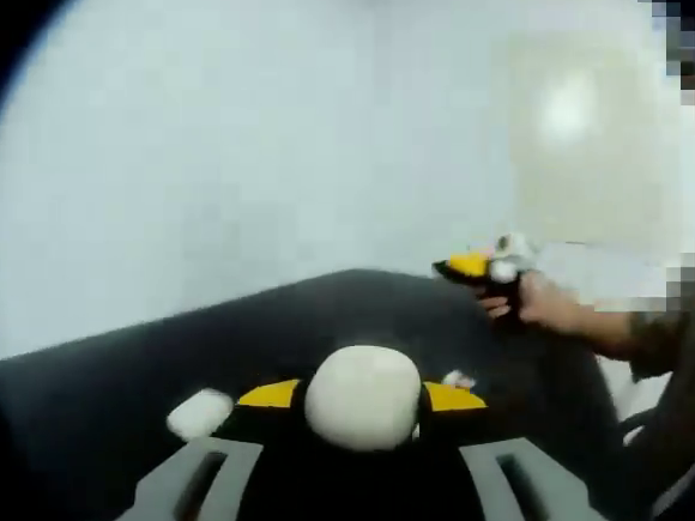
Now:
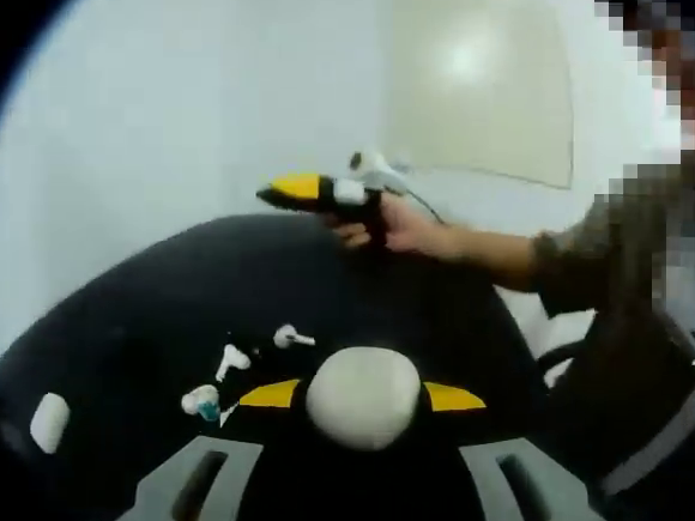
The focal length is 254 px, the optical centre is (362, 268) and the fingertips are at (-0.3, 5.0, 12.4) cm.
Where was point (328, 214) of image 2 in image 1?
[481, 288]
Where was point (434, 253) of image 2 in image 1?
[555, 325]
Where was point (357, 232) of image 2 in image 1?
[499, 305]
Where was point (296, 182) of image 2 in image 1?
[467, 262]
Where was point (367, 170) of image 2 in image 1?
[516, 256]
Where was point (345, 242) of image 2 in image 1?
[488, 312]
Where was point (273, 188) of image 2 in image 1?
[450, 265]
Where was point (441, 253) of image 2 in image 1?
[563, 327]
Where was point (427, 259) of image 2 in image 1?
[551, 331]
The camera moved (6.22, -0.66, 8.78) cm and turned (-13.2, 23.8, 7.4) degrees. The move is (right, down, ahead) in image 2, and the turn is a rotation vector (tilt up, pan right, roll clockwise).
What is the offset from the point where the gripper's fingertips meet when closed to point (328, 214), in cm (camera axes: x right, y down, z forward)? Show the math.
Same point in image 1: (481, 288)
Lens distortion: too large to triangulate
Depth ≈ 30.8 cm
Right of the camera = (x - centre x) * depth / focal length = (328 - 362) * 30.8 / 254 = -4.1 cm
Down from the camera = (y - centre y) * depth / focal length = (214 - 268) * 30.8 / 254 = -6.5 cm
Offset = (right, down, depth) - fingertips = (-4.1, -6.5, 30.8) - (-0.3, 5.0, 12.4) = (-3.8, -11.5, 18.4) cm
If I closed now, would that point be between the fingertips? no
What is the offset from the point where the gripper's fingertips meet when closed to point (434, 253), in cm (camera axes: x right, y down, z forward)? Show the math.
Same point in image 1: (555, 325)
Lens distortion: too large to triangulate
Depth ≈ 33.2 cm
Right of the camera ≈ 9.6 cm
Down from the camera ≈ -2.0 cm
Offset = (right, down, depth) - fingertips = (9.6, -2.0, 33.2) - (-0.3, 5.0, 12.4) = (9.9, -7.0, 20.8) cm
If I closed now, would that point be between the fingertips? no
